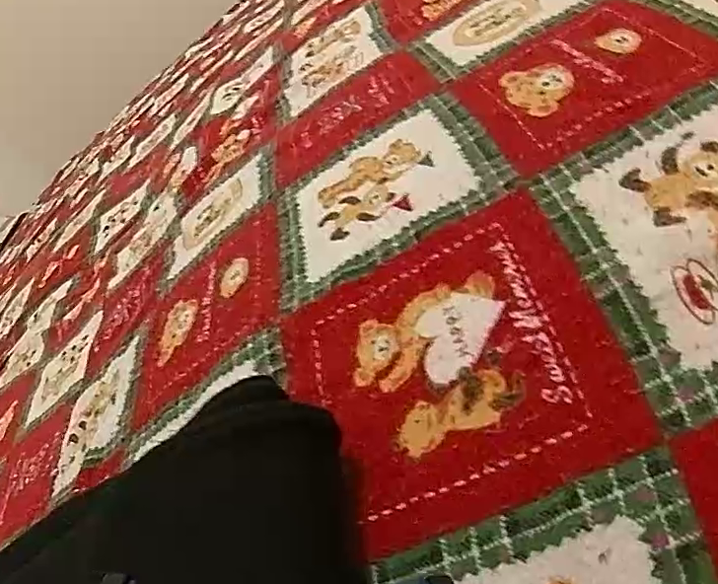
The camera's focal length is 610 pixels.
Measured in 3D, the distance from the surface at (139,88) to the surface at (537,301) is 2344 mm.
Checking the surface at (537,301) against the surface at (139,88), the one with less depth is the surface at (537,301).
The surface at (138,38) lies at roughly 2076 mm from the camera.
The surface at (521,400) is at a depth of 142 mm.
